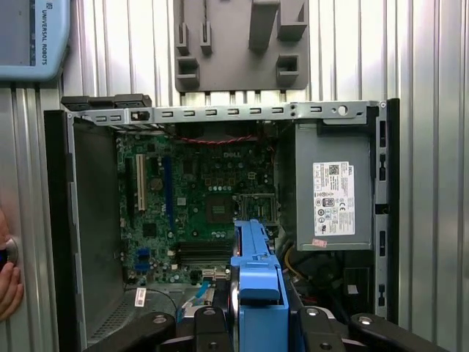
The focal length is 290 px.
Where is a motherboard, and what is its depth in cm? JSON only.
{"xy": [185, 191], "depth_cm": 45.4}
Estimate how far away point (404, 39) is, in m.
0.448
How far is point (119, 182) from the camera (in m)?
0.455
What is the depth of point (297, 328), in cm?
10.5
